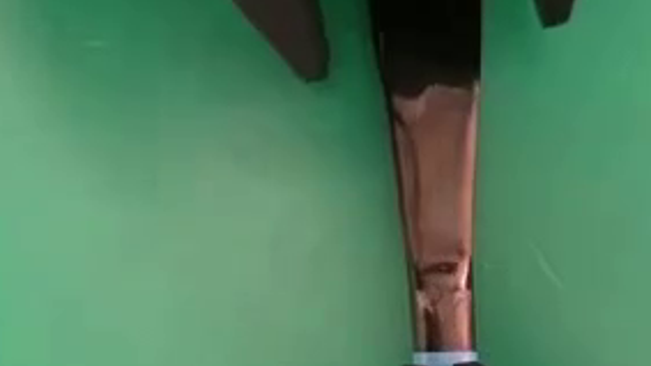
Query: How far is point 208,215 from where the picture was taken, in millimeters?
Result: 124
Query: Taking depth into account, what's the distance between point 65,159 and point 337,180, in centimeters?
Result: 4.7
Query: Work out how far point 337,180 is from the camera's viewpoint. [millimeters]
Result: 122
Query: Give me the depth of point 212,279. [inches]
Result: 4.8
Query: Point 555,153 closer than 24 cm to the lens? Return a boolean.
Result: True
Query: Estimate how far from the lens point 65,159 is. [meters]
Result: 0.131
